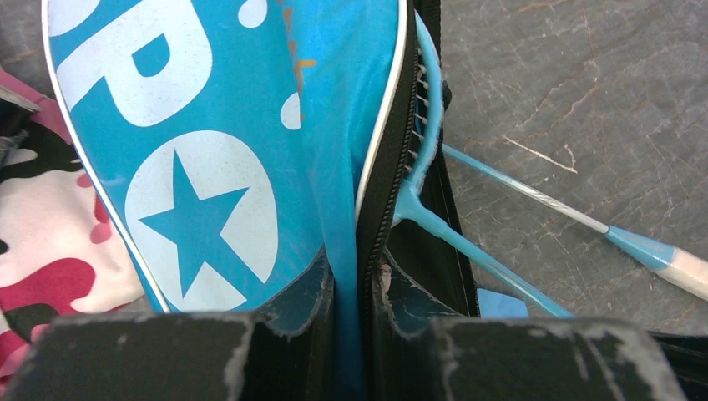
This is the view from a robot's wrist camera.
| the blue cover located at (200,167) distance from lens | 18.8 cm |
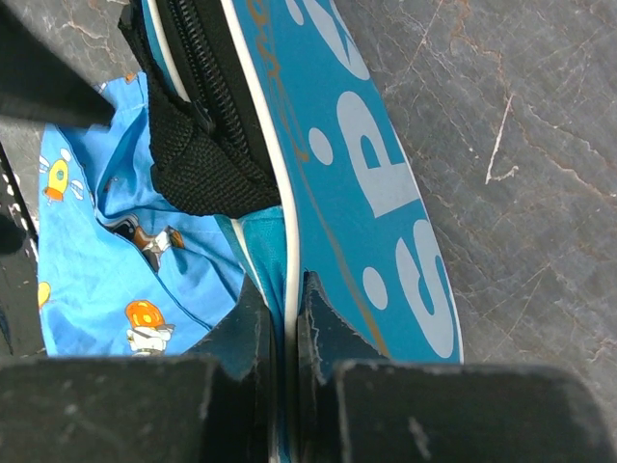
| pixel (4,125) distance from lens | 36.8 cm |
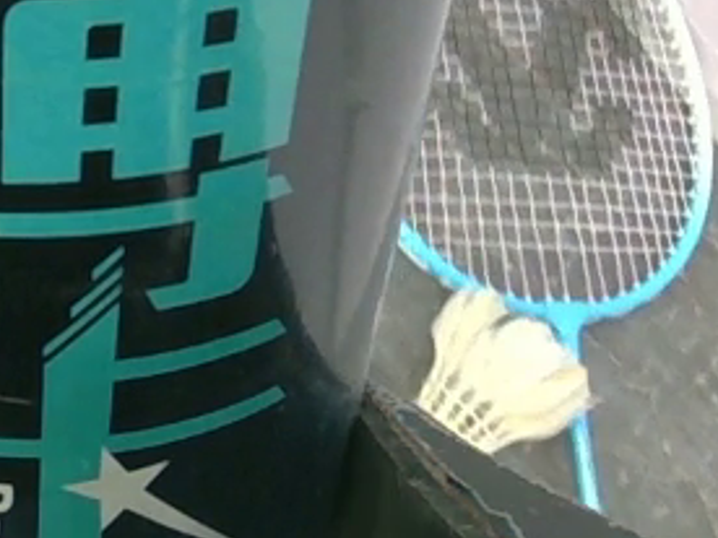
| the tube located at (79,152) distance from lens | 8.1 cm |
